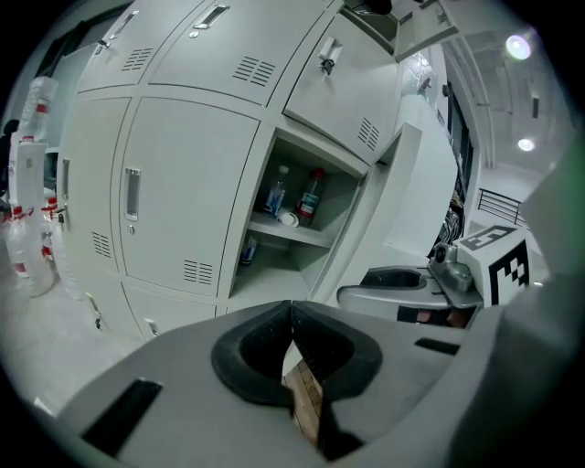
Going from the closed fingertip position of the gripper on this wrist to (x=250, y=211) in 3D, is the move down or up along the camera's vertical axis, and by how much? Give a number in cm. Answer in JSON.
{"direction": "up", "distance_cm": 10.1}

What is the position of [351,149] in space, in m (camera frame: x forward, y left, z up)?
(0.270, -0.137, 0.192)

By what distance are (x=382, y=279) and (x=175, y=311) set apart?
1.641 feet

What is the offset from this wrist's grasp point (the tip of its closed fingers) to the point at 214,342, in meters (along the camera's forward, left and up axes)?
(-0.066, 0.040, 0.009)

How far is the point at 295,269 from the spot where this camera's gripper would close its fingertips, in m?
0.514

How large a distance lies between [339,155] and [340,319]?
31.2 centimetres

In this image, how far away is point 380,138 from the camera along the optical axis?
281 mm

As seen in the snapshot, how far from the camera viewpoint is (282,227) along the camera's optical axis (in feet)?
1.283

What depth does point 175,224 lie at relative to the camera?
0.228 m

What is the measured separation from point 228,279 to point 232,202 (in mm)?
186

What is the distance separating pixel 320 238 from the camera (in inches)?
16.73

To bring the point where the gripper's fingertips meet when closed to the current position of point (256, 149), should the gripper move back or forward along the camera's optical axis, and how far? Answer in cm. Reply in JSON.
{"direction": "forward", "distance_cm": 11.5}

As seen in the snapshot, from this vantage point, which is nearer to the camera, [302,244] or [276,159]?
[276,159]

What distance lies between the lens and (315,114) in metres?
0.216

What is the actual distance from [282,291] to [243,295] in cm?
14.1

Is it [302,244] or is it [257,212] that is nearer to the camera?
[257,212]

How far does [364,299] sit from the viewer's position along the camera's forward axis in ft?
0.360

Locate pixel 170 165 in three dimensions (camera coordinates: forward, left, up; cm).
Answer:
(18.6, 21.7, 12.3)

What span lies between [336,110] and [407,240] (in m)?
0.449

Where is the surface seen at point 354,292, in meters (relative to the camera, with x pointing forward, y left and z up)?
(0.120, -0.060, -0.055)

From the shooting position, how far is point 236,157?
220 millimetres

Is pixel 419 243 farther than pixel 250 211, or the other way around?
pixel 419 243

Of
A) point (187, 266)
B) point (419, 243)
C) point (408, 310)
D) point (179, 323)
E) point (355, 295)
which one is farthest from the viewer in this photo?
point (419, 243)

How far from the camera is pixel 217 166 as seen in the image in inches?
8.50

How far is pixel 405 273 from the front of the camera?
136 millimetres

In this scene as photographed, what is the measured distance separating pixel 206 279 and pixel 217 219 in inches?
6.03

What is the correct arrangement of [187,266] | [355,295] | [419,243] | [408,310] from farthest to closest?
1. [419,243]
2. [187,266]
3. [355,295]
4. [408,310]
